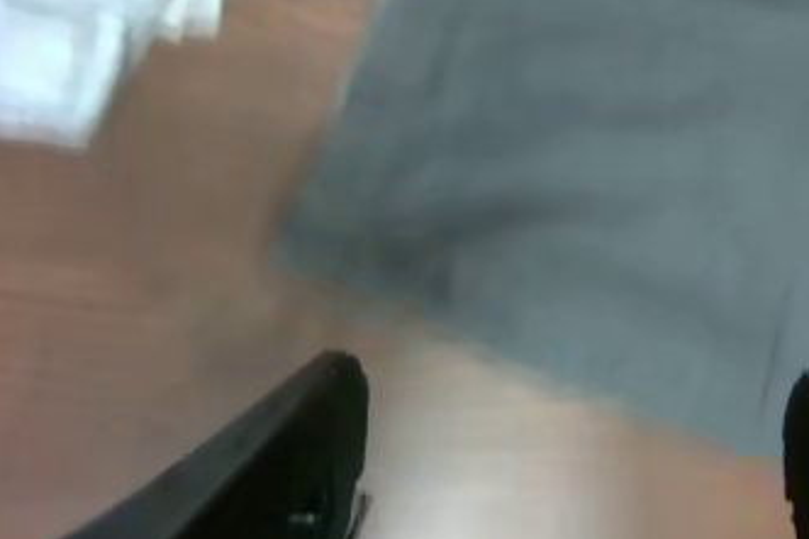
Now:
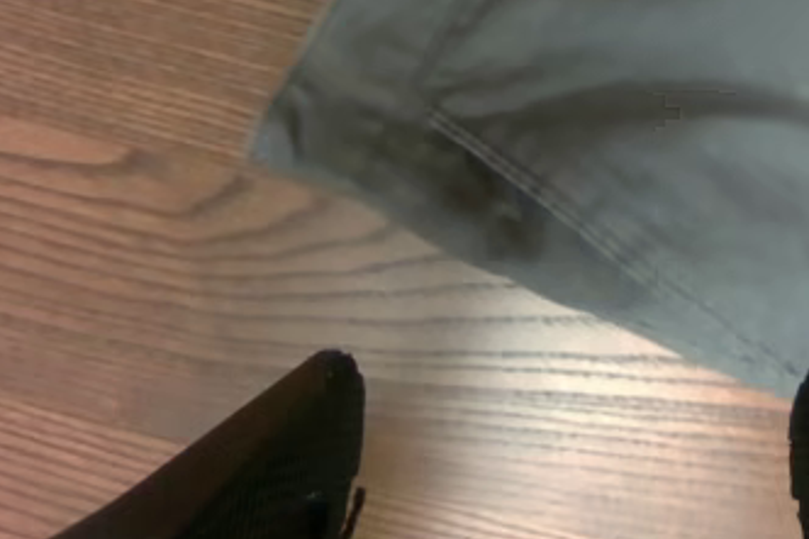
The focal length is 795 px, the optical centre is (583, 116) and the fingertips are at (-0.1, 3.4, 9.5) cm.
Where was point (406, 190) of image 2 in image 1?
[371, 265]
